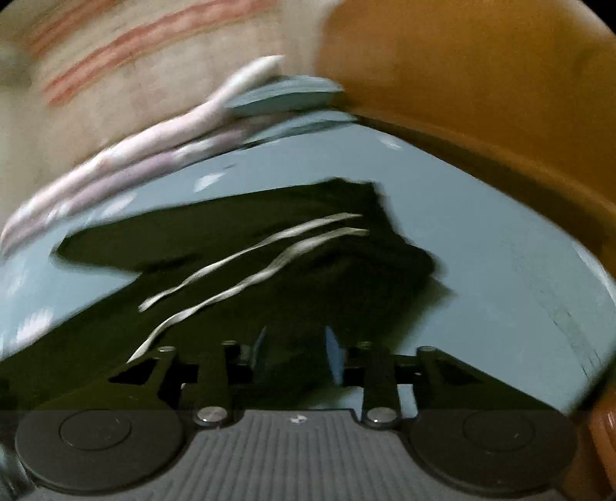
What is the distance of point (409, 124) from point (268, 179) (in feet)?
1.136

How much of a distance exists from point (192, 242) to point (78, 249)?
1.400 feet

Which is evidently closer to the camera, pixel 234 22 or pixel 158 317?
pixel 158 317

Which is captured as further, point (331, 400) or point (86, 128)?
point (86, 128)

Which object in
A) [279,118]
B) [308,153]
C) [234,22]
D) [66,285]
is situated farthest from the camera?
[234,22]

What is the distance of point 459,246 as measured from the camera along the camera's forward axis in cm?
27.6

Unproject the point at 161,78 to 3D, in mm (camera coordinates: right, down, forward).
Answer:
(-1128, -1536, 1794)

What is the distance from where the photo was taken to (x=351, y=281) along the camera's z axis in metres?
0.239

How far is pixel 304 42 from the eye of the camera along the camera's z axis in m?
1.838

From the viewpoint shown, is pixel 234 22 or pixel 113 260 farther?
pixel 234 22

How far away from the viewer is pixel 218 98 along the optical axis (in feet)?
2.903

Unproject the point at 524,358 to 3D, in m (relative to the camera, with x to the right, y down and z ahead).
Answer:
(0.164, 0.068, 0.154)

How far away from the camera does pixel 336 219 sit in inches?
12.64

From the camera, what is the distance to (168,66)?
5.747 feet

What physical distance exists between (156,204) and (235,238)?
0.425 m

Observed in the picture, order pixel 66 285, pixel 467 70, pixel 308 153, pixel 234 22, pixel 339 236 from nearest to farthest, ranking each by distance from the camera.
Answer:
1. pixel 339 236
2. pixel 467 70
3. pixel 66 285
4. pixel 308 153
5. pixel 234 22

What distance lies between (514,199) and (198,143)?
40.15 inches

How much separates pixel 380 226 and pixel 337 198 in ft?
0.316

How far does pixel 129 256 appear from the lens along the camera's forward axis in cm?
44.0

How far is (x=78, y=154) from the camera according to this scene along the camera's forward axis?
1.982 m

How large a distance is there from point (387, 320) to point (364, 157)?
1.514ft

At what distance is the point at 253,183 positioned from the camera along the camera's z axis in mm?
592

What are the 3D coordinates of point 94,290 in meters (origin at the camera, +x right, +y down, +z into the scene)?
(-0.348, 0.042, 0.399)
